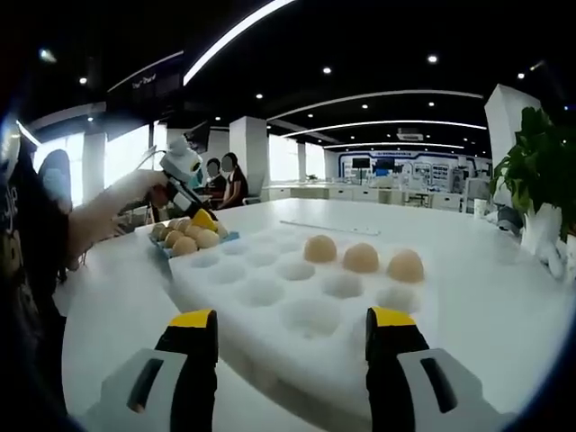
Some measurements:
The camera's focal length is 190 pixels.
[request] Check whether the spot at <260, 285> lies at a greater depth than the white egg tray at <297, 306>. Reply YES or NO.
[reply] YES.
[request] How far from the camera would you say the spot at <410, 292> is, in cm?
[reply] Maybe 13.9 cm.
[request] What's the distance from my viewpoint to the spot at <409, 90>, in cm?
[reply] 244.4 cm from the camera.
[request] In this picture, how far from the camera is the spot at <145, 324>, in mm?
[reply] That's 128 mm.
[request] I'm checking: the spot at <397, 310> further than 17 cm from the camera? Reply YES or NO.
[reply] NO.
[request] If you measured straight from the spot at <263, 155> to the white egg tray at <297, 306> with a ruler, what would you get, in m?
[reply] roughly 4.891 m
